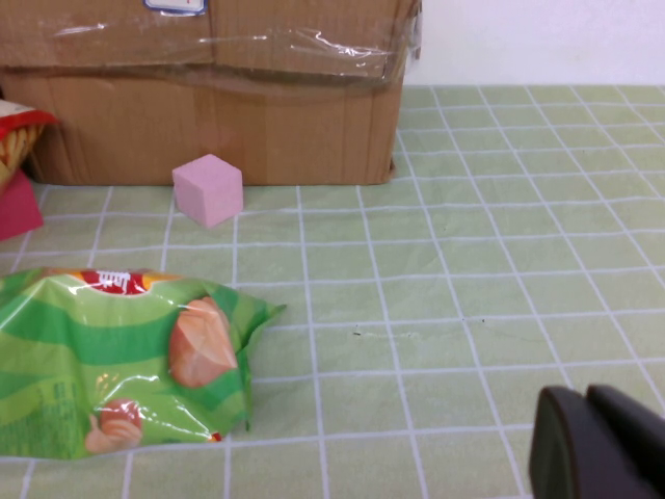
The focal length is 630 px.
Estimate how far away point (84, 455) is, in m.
0.321
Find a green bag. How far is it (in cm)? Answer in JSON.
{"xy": [115, 365], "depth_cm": 30.1}
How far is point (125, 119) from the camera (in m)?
0.459
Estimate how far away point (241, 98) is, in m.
0.452
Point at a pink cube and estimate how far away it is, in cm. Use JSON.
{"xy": [208, 188], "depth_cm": 45.1}
